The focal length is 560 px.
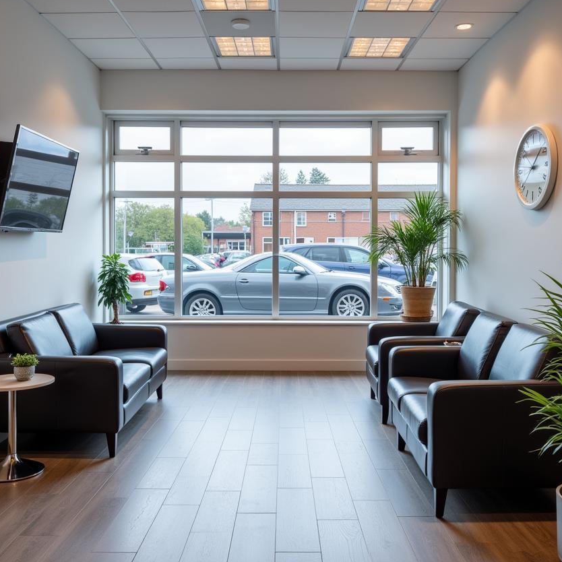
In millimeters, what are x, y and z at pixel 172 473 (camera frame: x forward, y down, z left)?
(3220, 1095, 620)

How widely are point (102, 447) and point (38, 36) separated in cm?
307

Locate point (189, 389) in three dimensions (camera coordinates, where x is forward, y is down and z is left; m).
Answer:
(5.15, 0.99, 0.83)

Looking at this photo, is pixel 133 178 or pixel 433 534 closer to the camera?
pixel 433 534

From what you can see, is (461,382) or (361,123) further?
(361,123)

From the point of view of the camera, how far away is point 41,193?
394 cm

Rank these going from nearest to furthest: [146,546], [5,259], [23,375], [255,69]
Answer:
[146,546], [23,375], [5,259], [255,69]

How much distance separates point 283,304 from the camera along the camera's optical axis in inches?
241

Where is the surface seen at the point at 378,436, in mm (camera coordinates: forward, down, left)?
(3890, 1065, -668)

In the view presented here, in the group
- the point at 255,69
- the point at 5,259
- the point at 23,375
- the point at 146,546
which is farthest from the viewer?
the point at 255,69

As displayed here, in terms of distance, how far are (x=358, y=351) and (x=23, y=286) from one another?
331cm

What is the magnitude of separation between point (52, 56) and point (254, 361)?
11.1ft

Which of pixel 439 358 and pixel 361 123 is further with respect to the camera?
pixel 361 123

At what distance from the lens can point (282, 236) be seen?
609 centimetres

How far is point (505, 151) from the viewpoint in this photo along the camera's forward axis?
14.5 feet

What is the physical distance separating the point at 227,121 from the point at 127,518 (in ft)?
14.4

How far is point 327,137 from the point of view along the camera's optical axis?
238 inches

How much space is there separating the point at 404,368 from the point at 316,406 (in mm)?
962

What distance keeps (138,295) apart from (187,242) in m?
0.77

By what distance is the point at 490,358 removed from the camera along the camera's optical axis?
349 cm

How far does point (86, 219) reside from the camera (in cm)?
536

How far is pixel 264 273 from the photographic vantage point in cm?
610

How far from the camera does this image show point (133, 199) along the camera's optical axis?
603cm
